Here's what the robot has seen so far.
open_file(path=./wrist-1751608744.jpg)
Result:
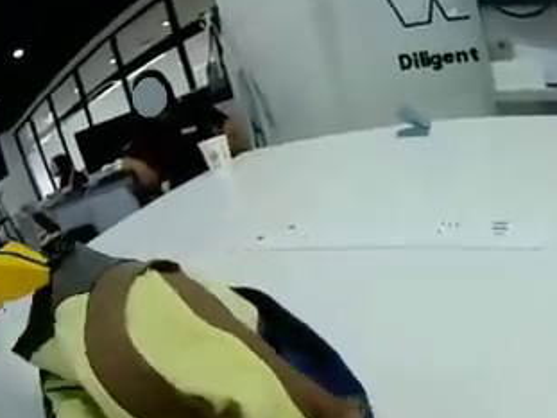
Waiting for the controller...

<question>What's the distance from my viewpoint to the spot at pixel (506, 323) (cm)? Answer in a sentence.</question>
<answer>The spot at pixel (506, 323) sits about 17cm away.</answer>
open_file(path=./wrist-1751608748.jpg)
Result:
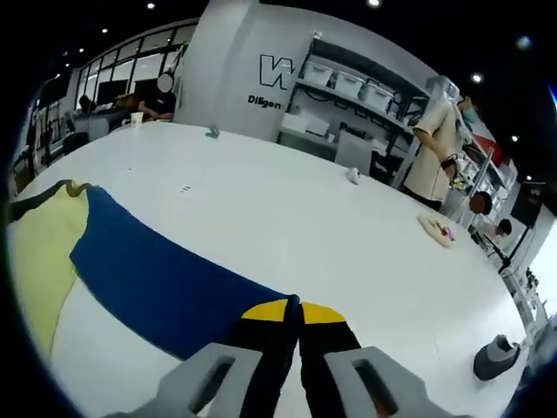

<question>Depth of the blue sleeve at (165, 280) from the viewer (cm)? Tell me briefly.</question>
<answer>Estimated at 15cm.</answer>
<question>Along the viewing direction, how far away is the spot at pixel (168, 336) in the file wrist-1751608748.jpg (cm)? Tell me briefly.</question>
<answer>Roughly 11cm from the viewpoint.</answer>
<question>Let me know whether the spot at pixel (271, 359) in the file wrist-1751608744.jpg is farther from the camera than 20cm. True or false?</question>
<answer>False.</answer>
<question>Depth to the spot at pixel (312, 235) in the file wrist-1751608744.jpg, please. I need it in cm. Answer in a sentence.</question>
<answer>I'd say 36cm.</answer>
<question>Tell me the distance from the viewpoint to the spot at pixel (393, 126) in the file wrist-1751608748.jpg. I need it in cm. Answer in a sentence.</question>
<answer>It's 202cm away.</answer>
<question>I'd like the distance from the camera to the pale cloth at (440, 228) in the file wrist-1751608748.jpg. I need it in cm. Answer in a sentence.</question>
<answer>It's 60cm away.</answer>
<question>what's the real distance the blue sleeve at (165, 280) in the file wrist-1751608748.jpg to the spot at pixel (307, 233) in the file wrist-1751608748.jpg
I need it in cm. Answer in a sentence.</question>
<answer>It's about 25cm.</answer>
